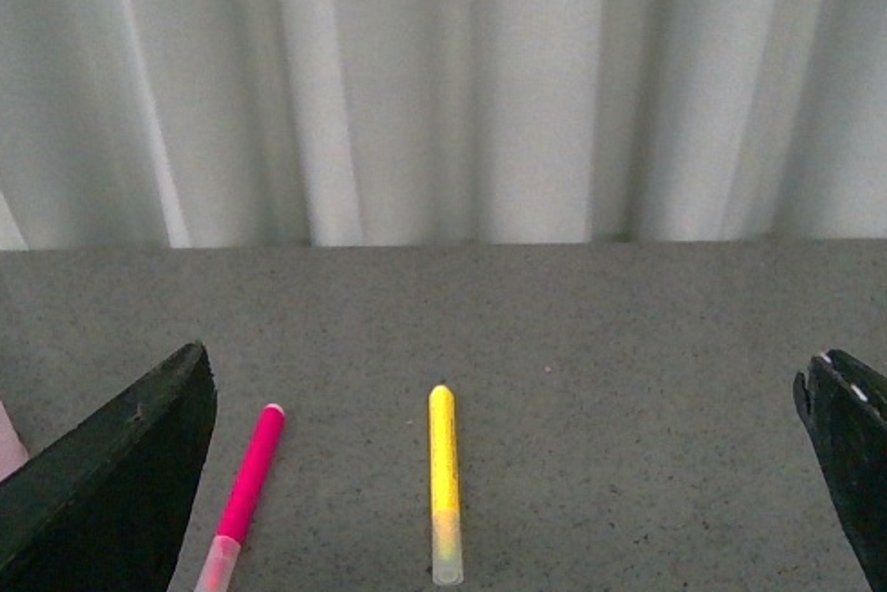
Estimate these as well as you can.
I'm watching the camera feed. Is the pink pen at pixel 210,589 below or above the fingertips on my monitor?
Below
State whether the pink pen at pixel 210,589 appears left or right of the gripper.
Left!
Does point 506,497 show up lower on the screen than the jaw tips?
Yes
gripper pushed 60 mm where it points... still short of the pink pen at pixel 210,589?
yes
